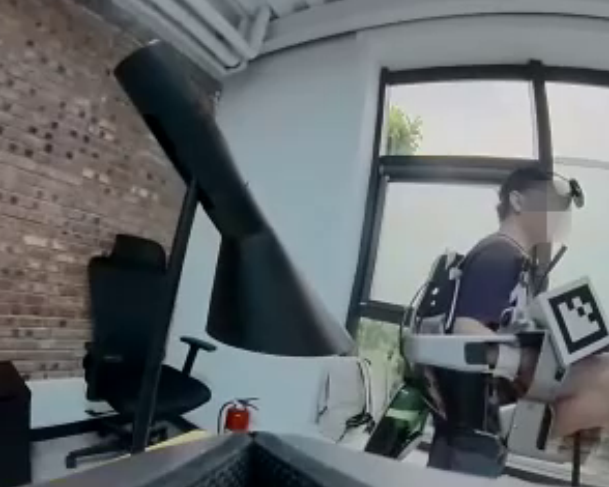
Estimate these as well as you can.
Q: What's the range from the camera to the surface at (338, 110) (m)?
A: 1.83 m
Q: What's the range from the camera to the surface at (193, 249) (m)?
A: 2.07 m
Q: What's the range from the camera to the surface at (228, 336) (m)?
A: 0.24 m
